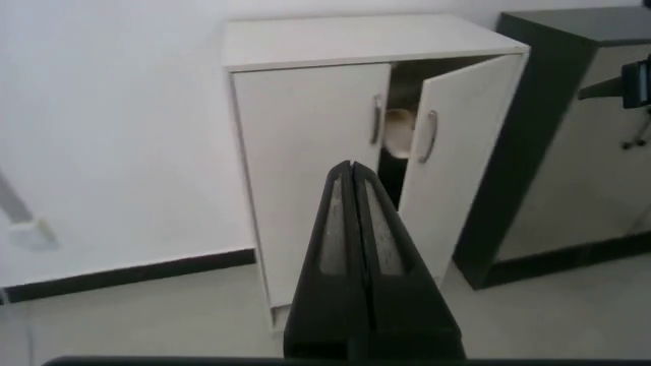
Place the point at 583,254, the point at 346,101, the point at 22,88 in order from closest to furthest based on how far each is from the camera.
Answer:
the point at 346,101 < the point at 22,88 < the point at 583,254

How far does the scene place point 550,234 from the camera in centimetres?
108.2

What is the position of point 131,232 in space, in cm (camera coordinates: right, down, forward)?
(-62.3, 14.8, 106.8)

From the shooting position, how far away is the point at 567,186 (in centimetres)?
93.1

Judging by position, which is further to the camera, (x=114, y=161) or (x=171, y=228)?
(x=171, y=228)

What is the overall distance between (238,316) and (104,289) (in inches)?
19.91

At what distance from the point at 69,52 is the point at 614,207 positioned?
1.63 meters

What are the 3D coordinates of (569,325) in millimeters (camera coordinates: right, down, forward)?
(871, 495, 1163)

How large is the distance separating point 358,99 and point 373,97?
2.9 cm

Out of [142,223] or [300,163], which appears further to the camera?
[142,223]

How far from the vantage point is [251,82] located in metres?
0.53

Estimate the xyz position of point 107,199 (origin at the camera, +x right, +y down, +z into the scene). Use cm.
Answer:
(-64.2, 3.9, 97.7)

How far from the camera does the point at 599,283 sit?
1285 millimetres

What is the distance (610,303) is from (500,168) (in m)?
0.79

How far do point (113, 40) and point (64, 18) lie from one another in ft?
0.30

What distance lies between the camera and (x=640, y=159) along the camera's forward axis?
94.6 centimetres

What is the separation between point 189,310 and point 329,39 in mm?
977

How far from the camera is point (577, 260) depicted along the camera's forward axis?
1.35 meters

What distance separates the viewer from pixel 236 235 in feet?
3.86

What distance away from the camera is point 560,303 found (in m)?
1.21

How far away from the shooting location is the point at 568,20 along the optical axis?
0.81m

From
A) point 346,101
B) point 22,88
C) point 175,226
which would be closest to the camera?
point 346,101

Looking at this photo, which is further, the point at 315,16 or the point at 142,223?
the point at 142,223
